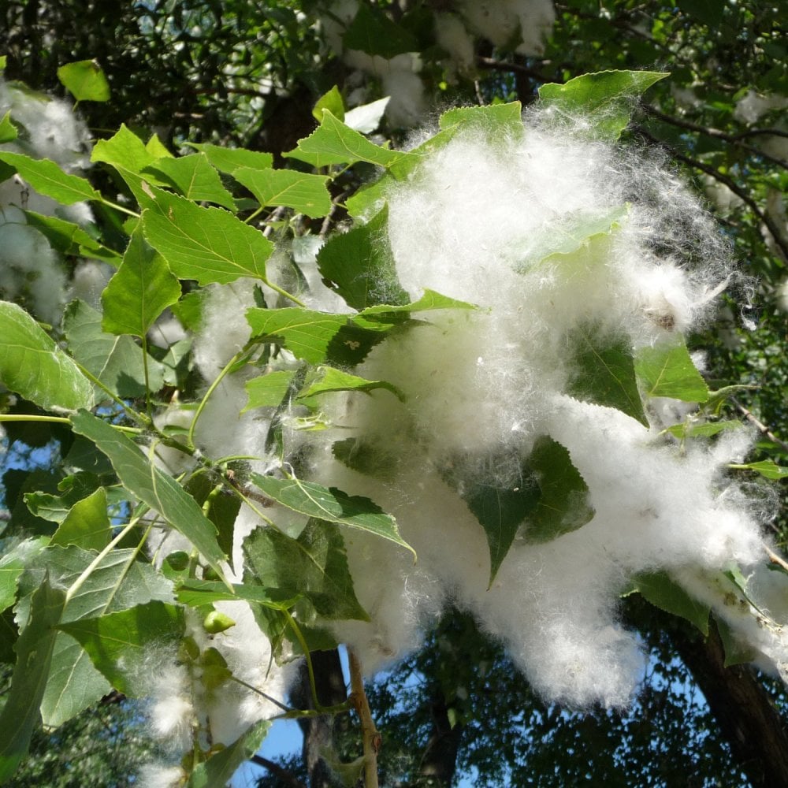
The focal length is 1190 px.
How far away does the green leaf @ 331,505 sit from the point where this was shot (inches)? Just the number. 19.3
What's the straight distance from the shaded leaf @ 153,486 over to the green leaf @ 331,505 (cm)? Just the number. 8.2
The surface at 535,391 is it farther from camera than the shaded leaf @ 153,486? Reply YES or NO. YES
